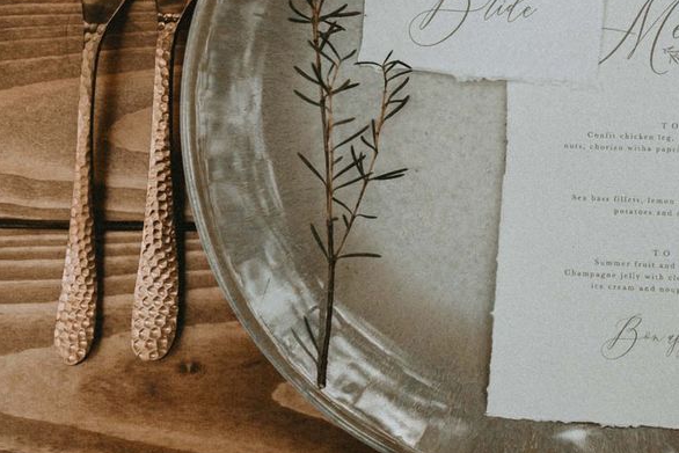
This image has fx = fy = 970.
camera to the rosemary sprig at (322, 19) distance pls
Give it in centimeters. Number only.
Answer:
34.9
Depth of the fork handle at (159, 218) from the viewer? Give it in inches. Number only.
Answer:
14.8
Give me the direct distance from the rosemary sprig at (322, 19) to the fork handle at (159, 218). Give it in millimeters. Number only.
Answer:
104
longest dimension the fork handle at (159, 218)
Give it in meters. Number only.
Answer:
0.135
